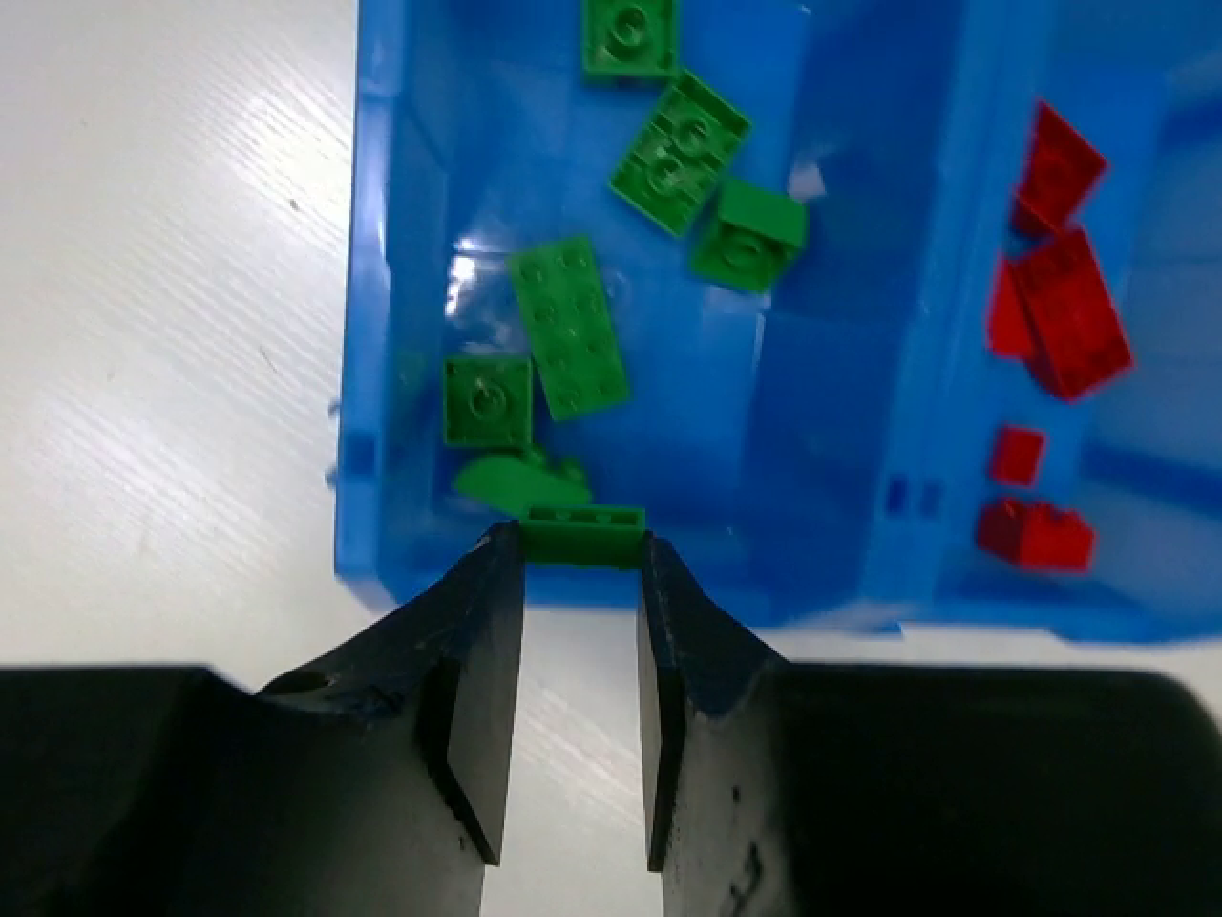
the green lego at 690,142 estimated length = 0.045 m
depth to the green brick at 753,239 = 0.266 m
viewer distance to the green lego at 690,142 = 0.262 m
